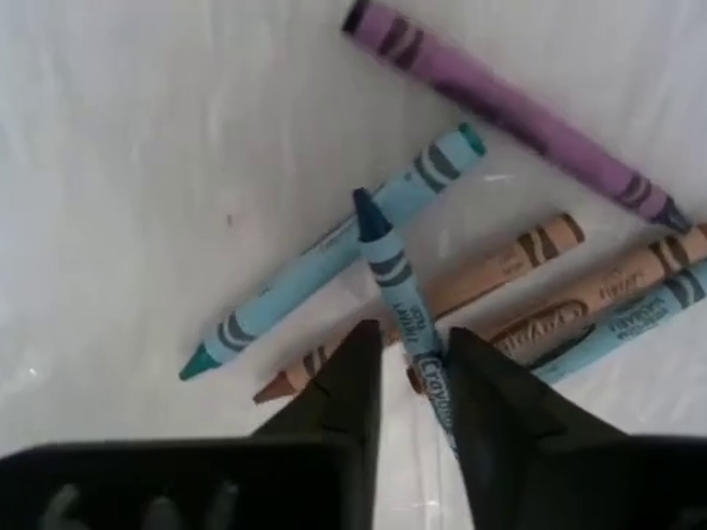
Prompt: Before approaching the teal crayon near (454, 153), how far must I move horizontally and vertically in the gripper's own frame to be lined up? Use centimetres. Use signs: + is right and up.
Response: [0.7, 4.3]

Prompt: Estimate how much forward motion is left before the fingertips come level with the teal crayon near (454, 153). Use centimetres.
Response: 0.6

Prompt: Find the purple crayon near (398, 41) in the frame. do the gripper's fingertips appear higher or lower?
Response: lower

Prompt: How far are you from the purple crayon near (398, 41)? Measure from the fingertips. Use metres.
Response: 0.065

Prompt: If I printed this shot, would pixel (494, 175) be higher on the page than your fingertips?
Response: yes

